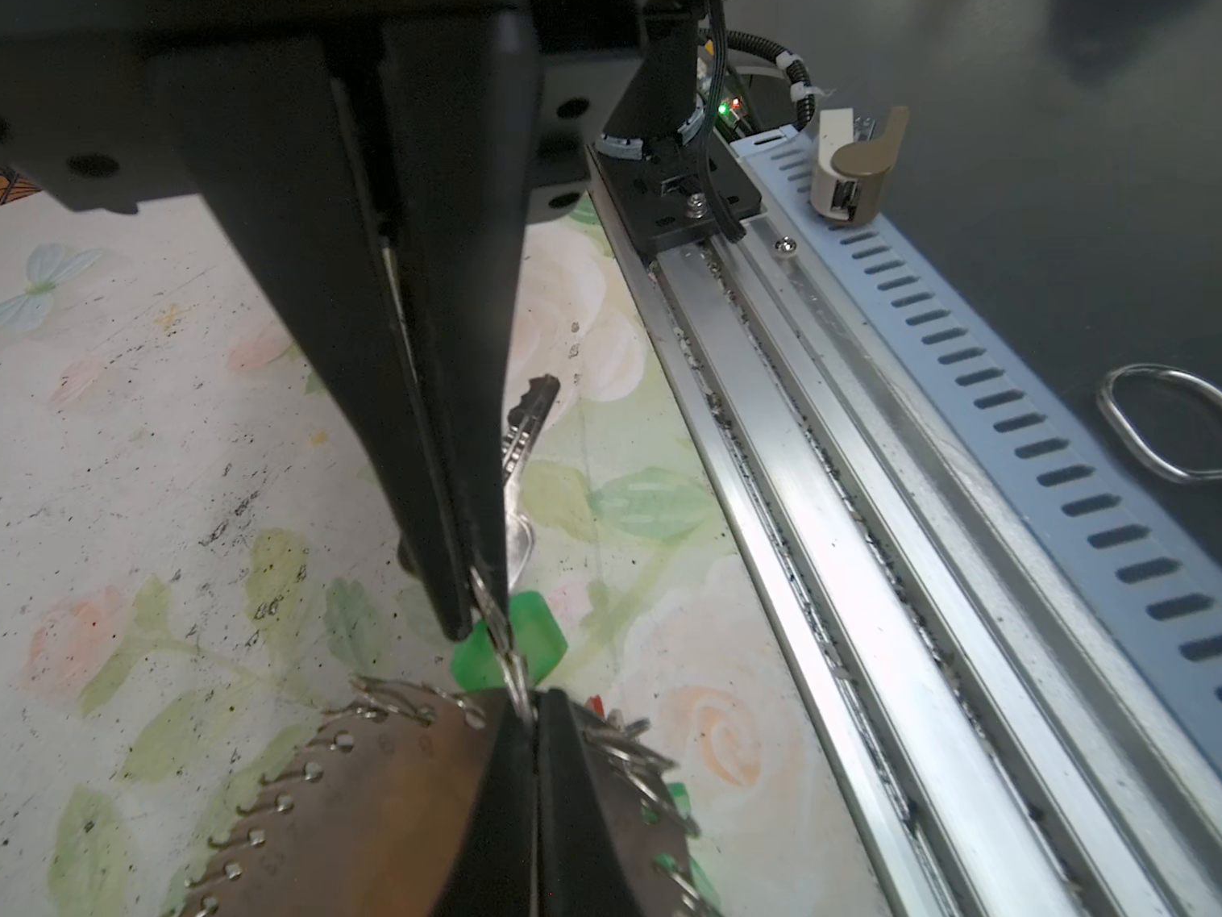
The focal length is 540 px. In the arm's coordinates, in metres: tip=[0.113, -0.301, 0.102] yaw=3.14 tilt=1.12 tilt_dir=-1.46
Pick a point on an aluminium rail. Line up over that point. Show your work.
Aluminium rail: pixel (830, 538)
Spot straight below the gripper: (606, 784)
Gap right in the picture ≈ 0.088 m
Gap up in the picture ≈ 0.068 m
Picture right, in the arm's axes = (cos(yaw), sin(yaw)) = (cos(3.14), sin(3.14)) = (-1.000, 0.002)
Picture up, in the arm's axes = (-sin(yaw), cos(yaw)) = (-0.002, -1.000)
Move = gap right * picture right + gap up * picture up = 0.088 * (-1.000, 0.002) + 0.068 * (-0.002, -1.000) = (-0.088, -0.068) m
Goal = tip + move = (0.113, -0.301) + (-0.088, -0.068) = (0.025, -0.369) m
Length of the move = sqrt((-0.088)^2 + (-0.068)^2) = 0.111 m
Lined up before moving (within 0.02 m)? 0.111 >= 0.02, so no
